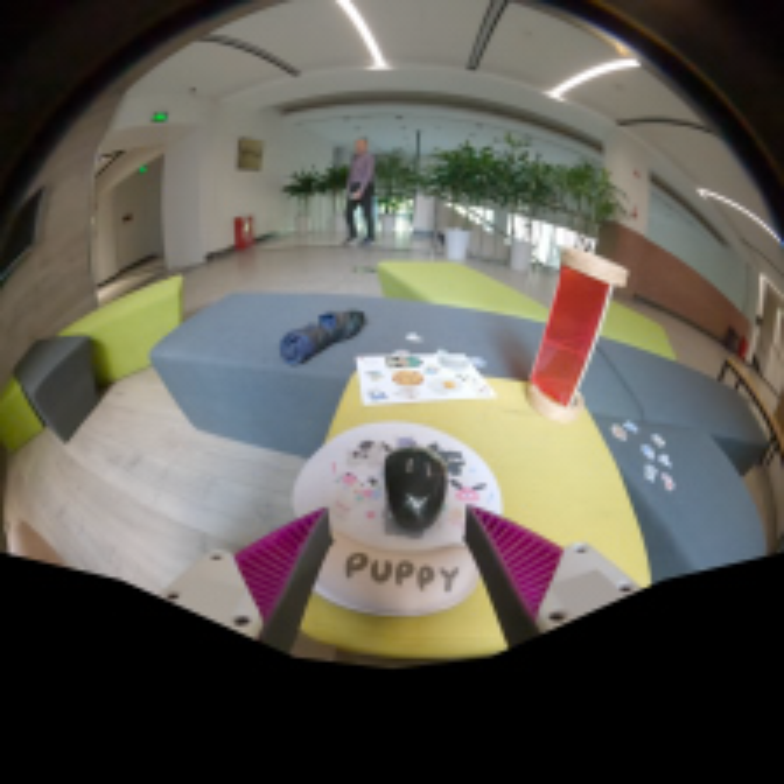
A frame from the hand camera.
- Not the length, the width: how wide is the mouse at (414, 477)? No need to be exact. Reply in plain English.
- The mouse at (414, 477) is roughly 6 centimetres across.
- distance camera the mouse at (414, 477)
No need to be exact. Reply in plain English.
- The mouse at (414, 477) is at a depth of 28 centimetres.
